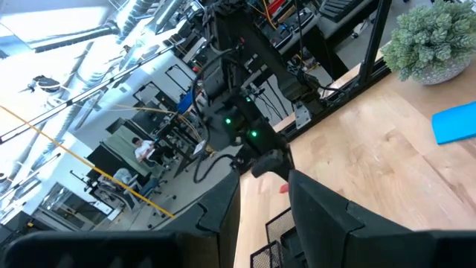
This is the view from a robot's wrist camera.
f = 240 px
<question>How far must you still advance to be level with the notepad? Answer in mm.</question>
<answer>268 mm.</answer>
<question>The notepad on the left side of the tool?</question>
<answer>No.</answer>
